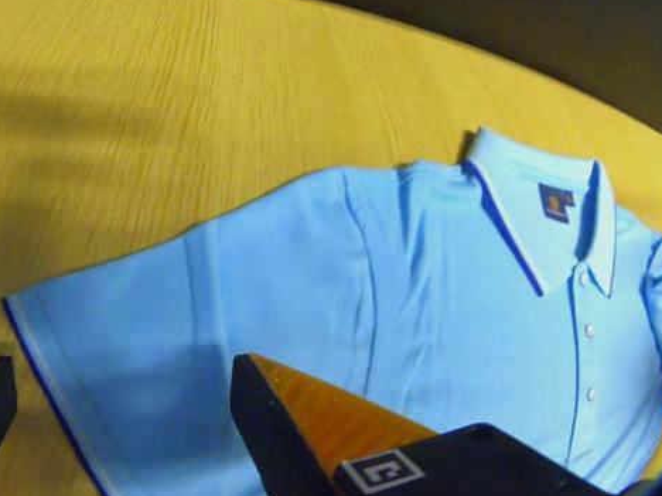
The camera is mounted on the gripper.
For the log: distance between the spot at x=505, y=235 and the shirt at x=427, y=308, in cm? About 8.4 cm.
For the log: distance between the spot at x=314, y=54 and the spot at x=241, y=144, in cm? About 11.1 cm.
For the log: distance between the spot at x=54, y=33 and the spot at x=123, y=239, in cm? About 16.0 cm.
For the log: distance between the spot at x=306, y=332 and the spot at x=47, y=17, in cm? About 25.5 cm.
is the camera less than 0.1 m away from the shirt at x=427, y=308 No.
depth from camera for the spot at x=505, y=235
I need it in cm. About 26.5 cm.
